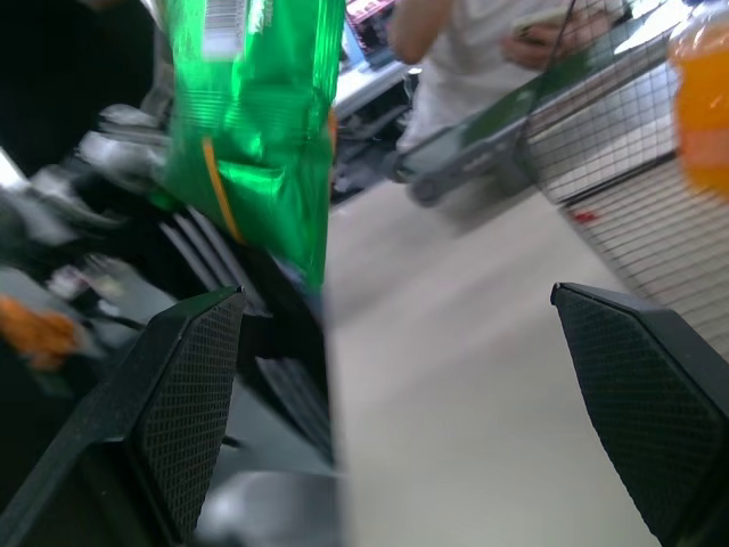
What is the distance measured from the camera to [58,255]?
387mm

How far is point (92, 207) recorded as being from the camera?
38.1 centimetres

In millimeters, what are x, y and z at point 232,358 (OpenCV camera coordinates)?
(-26, 18, 92)

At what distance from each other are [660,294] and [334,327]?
0.284 m

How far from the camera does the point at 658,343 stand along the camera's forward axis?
69 millimetres

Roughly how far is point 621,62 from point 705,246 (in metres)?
0.238

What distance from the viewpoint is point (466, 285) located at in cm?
40.3

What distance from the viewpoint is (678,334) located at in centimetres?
7.0

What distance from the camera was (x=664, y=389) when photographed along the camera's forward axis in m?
0.066

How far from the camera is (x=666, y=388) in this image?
0.216ft

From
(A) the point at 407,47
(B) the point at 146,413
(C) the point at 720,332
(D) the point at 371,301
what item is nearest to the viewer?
(B) the point at 146,413

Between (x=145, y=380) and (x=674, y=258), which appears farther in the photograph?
(x=674, y=258)

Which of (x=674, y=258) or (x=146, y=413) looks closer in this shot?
(x=146, y=413)

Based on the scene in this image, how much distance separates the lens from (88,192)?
14.64 inches

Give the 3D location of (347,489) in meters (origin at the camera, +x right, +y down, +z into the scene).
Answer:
(-0.007, 0.143, 0.295)

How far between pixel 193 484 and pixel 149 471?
0.014 meters

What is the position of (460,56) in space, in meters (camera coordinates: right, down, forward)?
(0.204, -0.429, 0.888)

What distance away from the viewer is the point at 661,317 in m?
0.073

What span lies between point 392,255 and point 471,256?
107mm

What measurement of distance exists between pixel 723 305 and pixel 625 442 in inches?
9.87

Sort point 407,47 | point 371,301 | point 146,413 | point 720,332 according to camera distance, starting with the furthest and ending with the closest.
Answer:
point 407,47 → point 371,301 → point 720,332 → point 146,413

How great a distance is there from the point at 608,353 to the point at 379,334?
33.4cm

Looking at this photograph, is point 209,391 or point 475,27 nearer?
point 209,391
